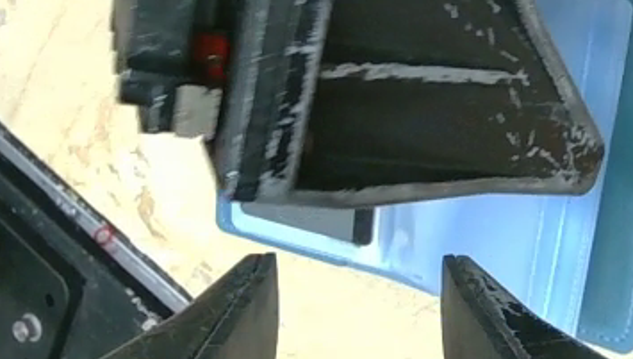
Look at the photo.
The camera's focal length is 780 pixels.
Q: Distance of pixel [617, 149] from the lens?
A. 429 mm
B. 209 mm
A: B
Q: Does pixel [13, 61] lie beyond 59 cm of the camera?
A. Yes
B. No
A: B
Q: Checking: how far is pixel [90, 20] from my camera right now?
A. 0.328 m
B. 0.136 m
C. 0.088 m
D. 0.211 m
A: A
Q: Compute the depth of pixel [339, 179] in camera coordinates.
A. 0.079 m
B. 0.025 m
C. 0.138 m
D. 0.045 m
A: C
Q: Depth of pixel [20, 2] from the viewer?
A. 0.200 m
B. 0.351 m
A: B
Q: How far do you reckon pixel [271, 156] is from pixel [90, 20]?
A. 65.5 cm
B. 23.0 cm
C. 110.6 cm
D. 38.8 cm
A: B
